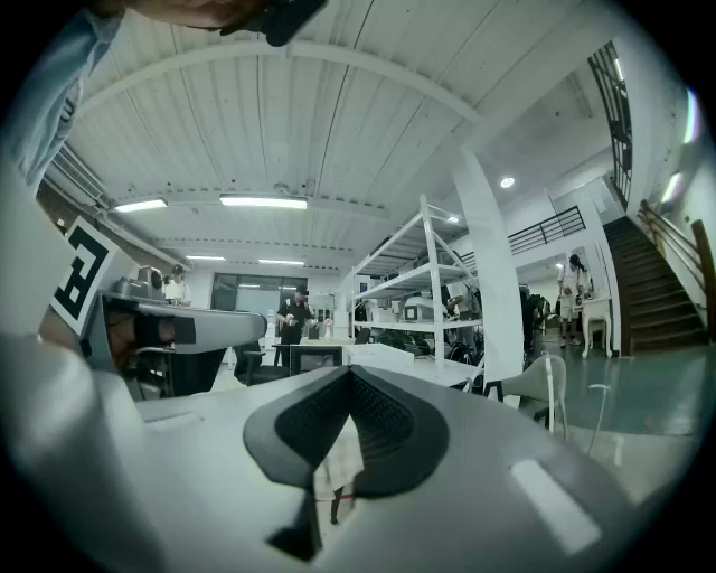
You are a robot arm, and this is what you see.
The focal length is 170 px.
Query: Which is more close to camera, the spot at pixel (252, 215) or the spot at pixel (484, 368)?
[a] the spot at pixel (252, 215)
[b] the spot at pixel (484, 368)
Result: b
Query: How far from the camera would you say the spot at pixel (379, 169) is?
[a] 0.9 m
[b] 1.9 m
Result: b
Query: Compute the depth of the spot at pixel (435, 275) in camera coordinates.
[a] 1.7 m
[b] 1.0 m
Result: b
